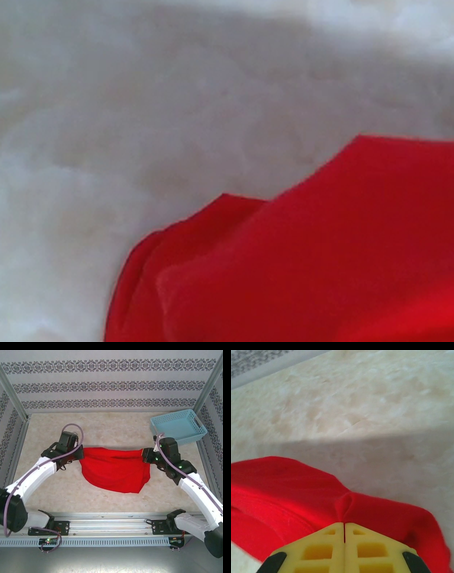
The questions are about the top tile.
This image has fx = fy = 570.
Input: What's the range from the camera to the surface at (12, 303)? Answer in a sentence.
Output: Along the camera's viewing axis, the surface at (12, 303) is 22.9 centimetres out.
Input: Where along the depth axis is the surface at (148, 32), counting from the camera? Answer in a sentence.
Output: The range from the camera to the surface at (148, 32) is 26.7 centimetres.
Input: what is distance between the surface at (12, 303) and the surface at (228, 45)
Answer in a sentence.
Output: Taking depth into account, the surface at (12, 303) and the surface at (228, 45) are 15.0 centimetres apart.
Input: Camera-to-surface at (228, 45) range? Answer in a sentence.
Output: From the viewpoint of this photo, the surface at (228, 45) is 27.6 centimetres away.
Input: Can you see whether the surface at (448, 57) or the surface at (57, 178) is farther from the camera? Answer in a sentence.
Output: Of the surface at (448, 57) and the surface at (57, 178), the more distant from the viewpoint is the surface at (448, 57).
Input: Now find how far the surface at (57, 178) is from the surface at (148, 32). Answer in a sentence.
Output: The surface at (148, 32) and the surface at (57, 178) sit about 8.0 centimetres from each other.
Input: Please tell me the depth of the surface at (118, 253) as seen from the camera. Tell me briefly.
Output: The surface at (118, 253) sits 24.3 centimetres from the camera.
